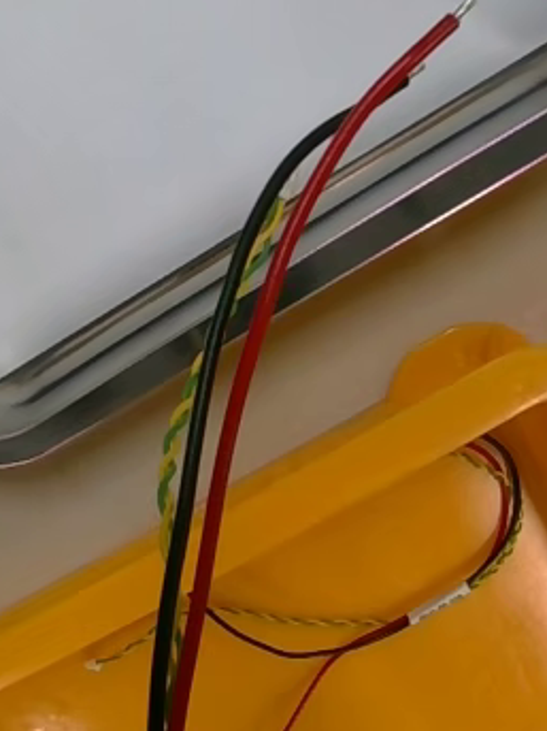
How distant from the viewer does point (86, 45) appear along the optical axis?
0.253 m

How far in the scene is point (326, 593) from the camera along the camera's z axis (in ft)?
0.991

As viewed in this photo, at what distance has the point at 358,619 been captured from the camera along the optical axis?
0.305 meters

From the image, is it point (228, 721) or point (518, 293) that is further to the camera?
point (228, 721)

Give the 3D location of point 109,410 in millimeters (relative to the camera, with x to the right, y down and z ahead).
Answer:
(-50, 14, 251)

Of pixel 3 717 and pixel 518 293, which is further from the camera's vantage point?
pixel 3 717

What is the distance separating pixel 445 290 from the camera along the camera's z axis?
0.925ft

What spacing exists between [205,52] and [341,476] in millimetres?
133

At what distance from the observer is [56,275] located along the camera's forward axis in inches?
10.57

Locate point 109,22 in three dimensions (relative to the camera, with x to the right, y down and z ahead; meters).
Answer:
(-0.049, -0.102, 0.252)

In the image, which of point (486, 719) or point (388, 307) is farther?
point (486, 719)

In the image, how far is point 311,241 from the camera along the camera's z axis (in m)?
0.250

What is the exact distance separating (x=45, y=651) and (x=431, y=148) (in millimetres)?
182

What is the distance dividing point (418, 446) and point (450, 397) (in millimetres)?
15

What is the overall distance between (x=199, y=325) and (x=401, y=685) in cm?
16.2

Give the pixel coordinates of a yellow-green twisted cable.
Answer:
[175, 442]

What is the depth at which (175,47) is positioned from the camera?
255 mm

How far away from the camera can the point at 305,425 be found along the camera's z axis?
0.952 feet
